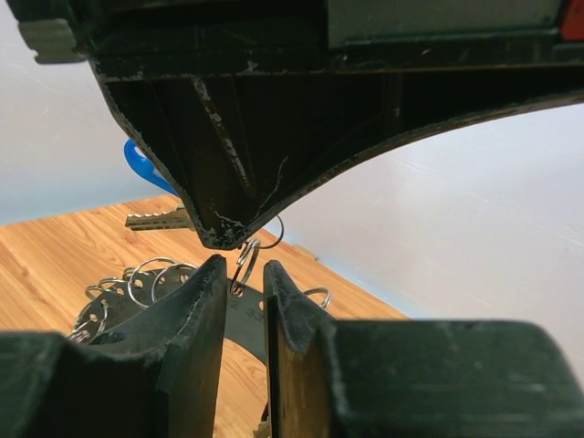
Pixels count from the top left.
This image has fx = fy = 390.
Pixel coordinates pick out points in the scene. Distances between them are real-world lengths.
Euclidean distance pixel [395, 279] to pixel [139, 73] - 70.0 cm
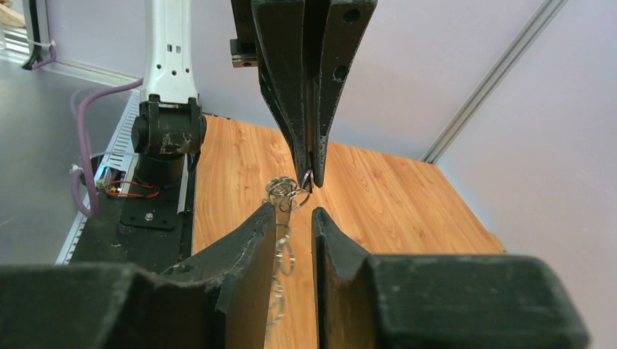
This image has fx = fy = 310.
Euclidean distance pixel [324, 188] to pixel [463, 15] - 52.6 cm
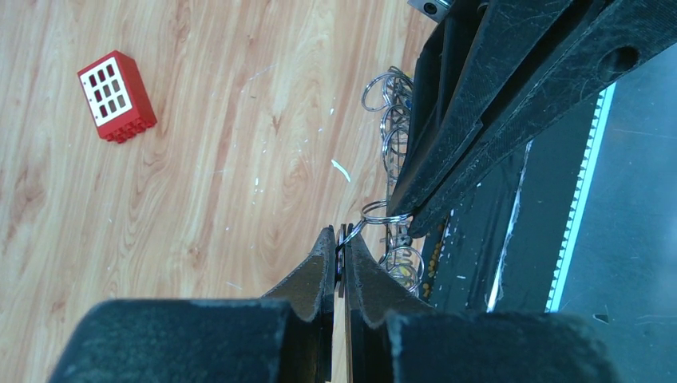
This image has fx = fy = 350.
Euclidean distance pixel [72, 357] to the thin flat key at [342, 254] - 8.7 cm
